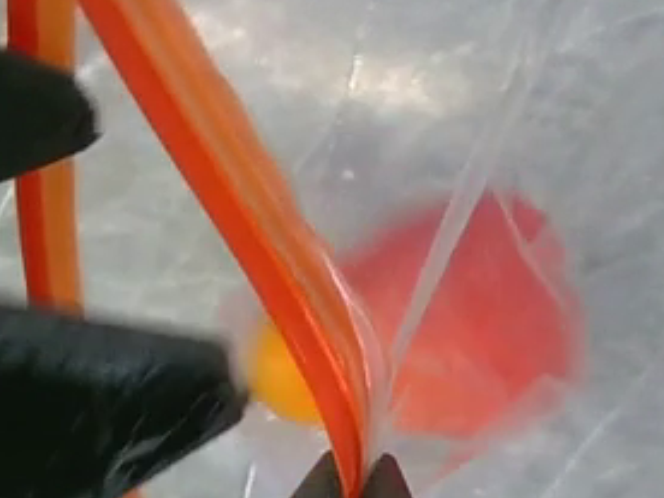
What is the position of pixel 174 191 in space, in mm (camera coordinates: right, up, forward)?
(-64, 23, 399)

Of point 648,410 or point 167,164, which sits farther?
point 167,164

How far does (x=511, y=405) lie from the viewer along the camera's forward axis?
1.200ft

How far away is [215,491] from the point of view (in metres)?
0.400

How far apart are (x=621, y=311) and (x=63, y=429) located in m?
0.288

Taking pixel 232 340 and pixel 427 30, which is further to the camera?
pixel 232 340

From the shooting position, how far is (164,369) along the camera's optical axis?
105 millimetres

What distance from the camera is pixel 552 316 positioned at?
1.184 ft

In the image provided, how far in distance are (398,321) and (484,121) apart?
8.4 cm

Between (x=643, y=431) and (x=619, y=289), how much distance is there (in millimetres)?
56

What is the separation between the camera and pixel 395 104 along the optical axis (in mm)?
374

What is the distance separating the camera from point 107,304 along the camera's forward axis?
409 millimetres

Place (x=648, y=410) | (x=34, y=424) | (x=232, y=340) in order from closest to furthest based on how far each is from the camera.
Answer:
(x=34, y=424), (x=648, y=410), (x=232, y=340)

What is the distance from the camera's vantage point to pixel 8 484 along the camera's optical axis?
0.102 meters

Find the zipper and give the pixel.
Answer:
(179,102)

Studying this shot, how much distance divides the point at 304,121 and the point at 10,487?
0.960 feet

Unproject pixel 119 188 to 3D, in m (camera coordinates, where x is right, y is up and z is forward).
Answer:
(-0.088, 0.024, 0.406)

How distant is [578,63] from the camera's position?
356 mm
